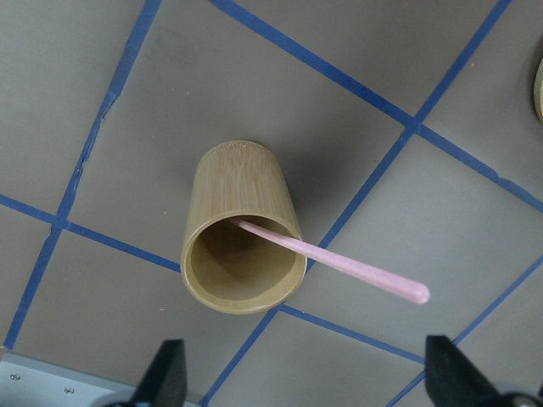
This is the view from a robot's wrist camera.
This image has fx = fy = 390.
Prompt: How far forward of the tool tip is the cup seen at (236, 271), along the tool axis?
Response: About 0.144 m along the axis.

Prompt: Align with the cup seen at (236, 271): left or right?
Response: My answer: left.

